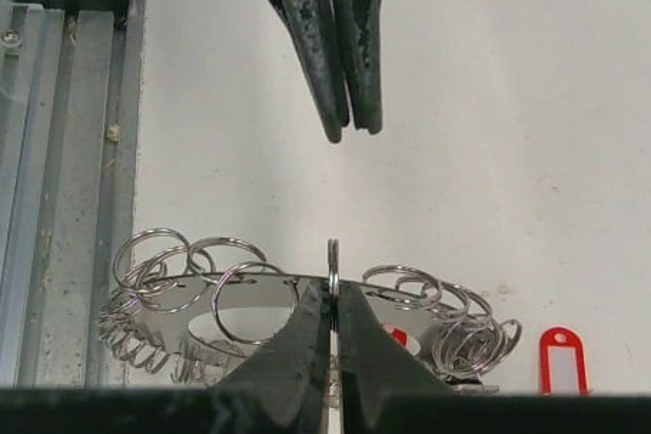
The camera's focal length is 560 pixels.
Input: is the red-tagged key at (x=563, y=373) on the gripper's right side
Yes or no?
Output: yes
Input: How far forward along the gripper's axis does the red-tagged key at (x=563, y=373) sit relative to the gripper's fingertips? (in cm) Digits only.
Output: 4.8
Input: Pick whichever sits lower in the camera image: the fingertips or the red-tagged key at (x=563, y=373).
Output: the red-tagged key at (x=563, y=373)
